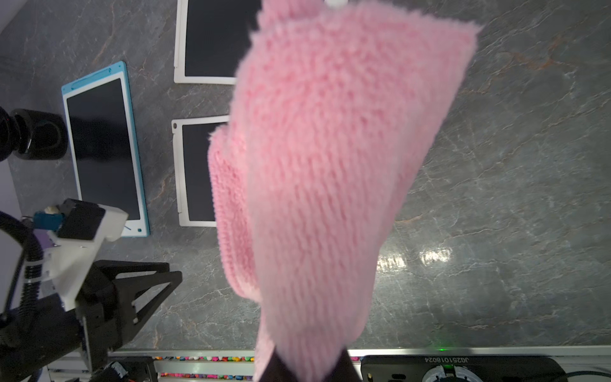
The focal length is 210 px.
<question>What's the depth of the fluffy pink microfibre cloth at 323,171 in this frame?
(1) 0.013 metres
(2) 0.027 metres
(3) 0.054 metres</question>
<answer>3</answer>
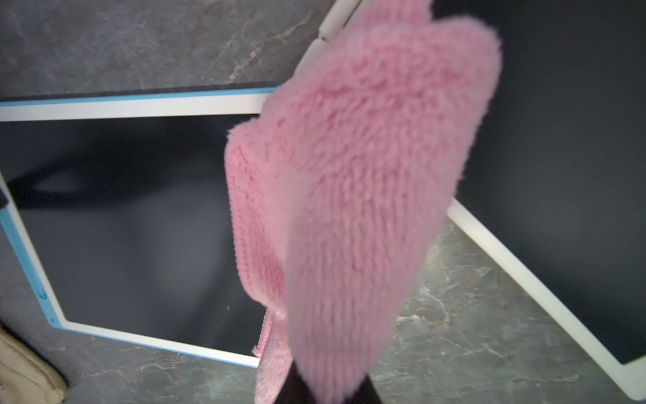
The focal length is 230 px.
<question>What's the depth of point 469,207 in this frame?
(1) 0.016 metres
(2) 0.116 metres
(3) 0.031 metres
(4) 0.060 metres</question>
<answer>2</answer>
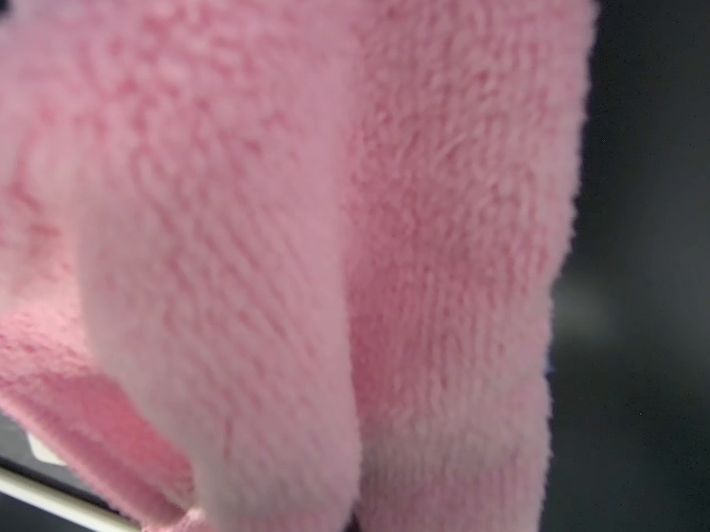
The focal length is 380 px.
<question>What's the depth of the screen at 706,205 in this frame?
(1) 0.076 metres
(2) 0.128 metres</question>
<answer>1</answer>
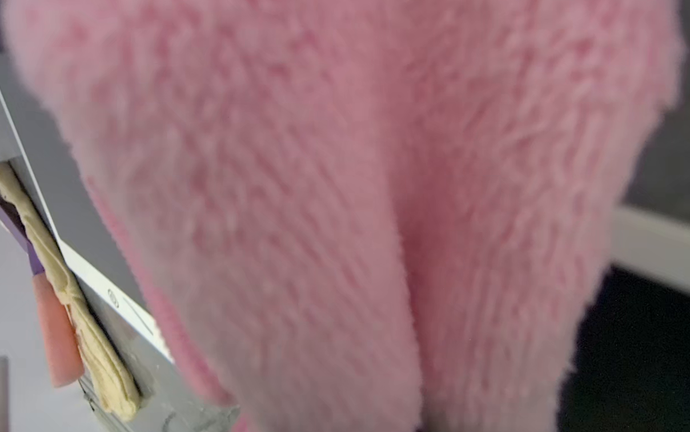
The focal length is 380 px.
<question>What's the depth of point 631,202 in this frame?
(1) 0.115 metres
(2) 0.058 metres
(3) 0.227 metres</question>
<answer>2</answer>
